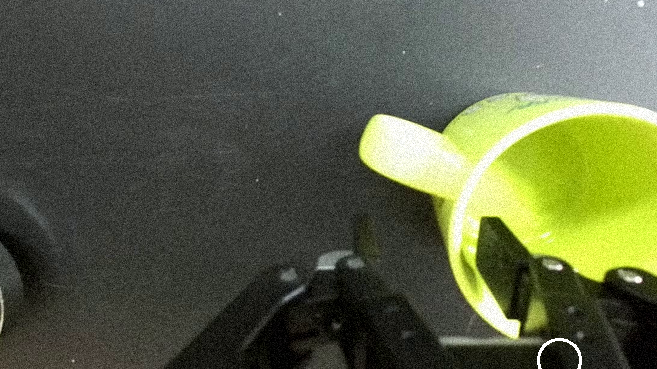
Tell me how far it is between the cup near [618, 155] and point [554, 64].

62 millimetres.

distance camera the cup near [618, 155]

175 millimetres.

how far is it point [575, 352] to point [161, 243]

239 millimetres.

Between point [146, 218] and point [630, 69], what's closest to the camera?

Point [630, 69].

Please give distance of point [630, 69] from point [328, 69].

149 millimetres.

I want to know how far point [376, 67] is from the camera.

227 millimetres.

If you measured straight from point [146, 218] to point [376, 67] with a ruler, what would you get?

159 millimetres.

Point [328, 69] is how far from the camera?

231 millimetres.

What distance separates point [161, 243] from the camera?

270 millimetres.

